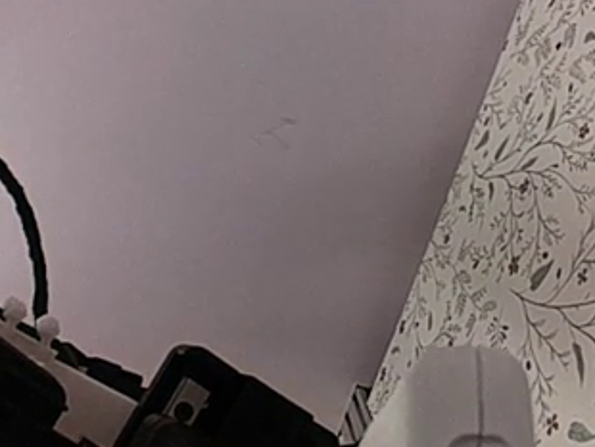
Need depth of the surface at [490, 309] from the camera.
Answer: About 0.542 m
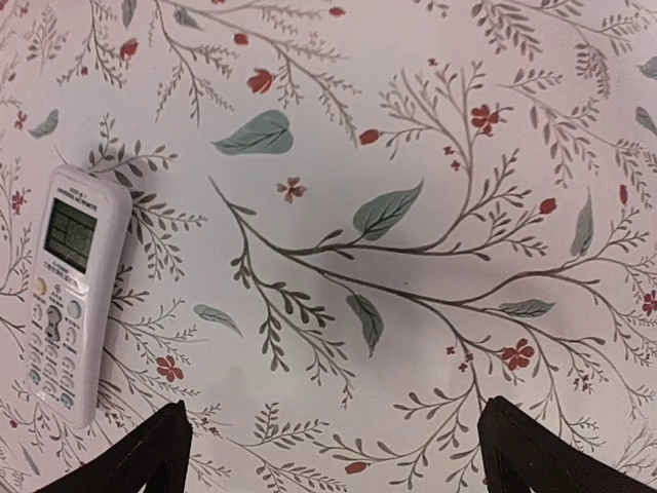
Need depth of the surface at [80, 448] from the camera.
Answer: About 0.157 m
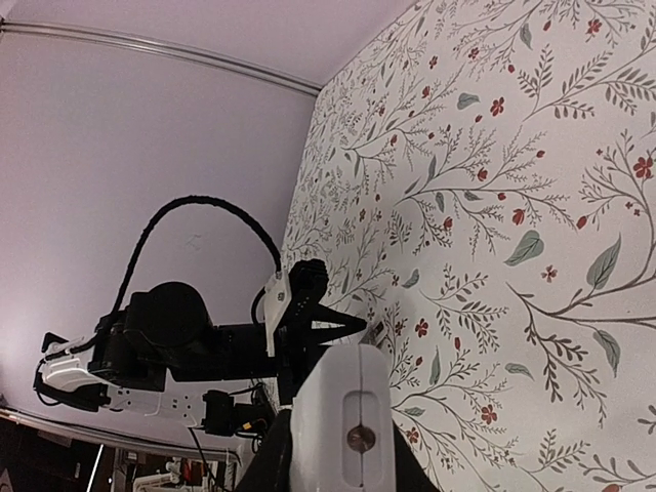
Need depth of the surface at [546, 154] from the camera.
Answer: About 0.201 m
